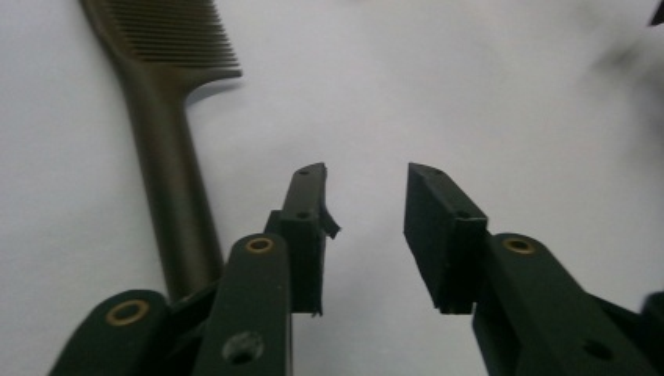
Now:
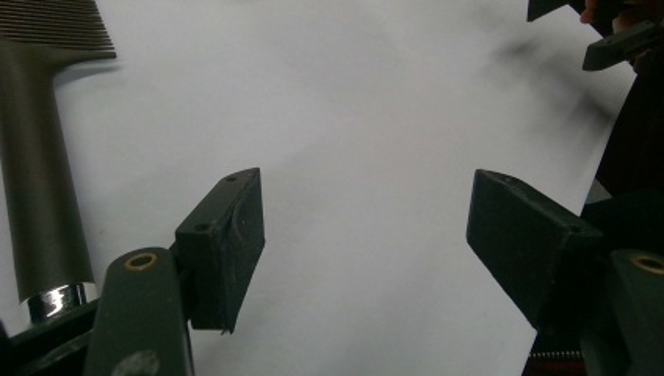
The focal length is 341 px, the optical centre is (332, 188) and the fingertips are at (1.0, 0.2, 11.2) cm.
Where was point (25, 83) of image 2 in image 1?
[160, 103]
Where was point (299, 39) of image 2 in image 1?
[411, 50]
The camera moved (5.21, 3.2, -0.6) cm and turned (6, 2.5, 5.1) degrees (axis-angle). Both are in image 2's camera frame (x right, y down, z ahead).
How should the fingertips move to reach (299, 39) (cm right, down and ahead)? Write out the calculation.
Match in image 1: (411, 50)
Lens distortion: small
Corrected for the turn = (411, 50) rotated by (-6, -2.5, -5.1) degrees = (382, 85)
Shift in x = 382 − 299 = 83 px
Pixels from centre = 382 − 332 = 50 px
Depth = (focal length × move right − pixels from centre × move ahead) / shift = (341 × 5.21 − 50 × (-0.6)) / 83 = (1776.61 − (-30)) / 83 = 1806.61 / 83 = 21.8 cm
Right of the camera = (x − centre x) × depth / focal length = (299 − 332) × 21.8 / 341 = -2.1 cm
Down from the camera = (y − centre y) × depth / focal length = (39 − 188) × 21.8 / 341 = -9.5 cm
From the fingertips = (right, down, depth) − fingertips = (-2.1, -9.5, 21.8) − (1.0, 0.2, 11.2) = (-3.1, -9.7, 10.6) cm
Between the fingers? no
